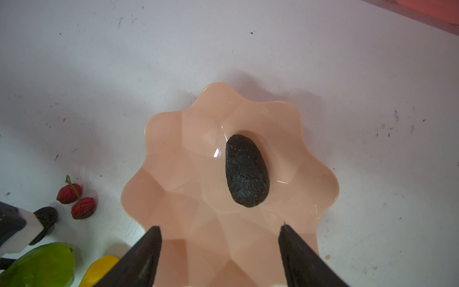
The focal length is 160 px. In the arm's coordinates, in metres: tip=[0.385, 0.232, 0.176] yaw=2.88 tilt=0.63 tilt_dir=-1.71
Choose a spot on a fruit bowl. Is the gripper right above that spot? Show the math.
Fruit bowl: at (220, 247)
Going straight down, the gripper lands at: (228, 194)
Gap right in the image ≈ -0.010 m
Gap up in the image ≈ -0.066 m
Image right, in the arm's axes = (cos(yaw), sin(yaw)) = (cos(2.88), sin(2.88)) = (-0.966, 0.259)
Image up, in the arm's axes = (-sin(yaw), cos(yaw)) = (-0.259, -0.966)
Move = gap right × image right + gap up × image up = -0.010 × (-0.966, 0.259) + (-0.066) × (-0.259, -0.966) = (0.027, 0.061) m
New position = tip + move = (0.385, 0.232) + (0.027, 0.061) = (0.412, 0.293) m
Length of the move = √(0.027² + 0.061²) = 0.067 m
Lined up (within 0.02 m)? 0.067 ≥ 0.02, so no
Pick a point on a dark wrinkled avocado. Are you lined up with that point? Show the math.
Dark wrinkled avocado: at (247, 177)
Going straight down, the gripper lands at: (228, 194)
Gap right in the image ≈ 0.026 m
Gap up in the image ≈ 0.026 m
Image right, in the arm's axes = (cos(yaw), sin(yaw)) = (cos(2.88), sin(2.88)) = (-0.966, 0.259)
Image up, in the arm's axes = (-sin(yaw), cos(yaw)) = (-0.259, -0.966)
Move = gap right × image right + gap up × image up = 0.026 × (-0.966, 0.259) + 0.026 × (-0.259, -0.966) = (-0.032, -0.018) m
New position = tip + move = (0.385, 0.232) + (-0.032, -0.018) = (0.353, 0.214) m
Length of the move = √((-0.032)² + (-0.018)²) = 0.037 m
Lined up (within 0.02 m)? 0.037 ≥ 0.02, so no
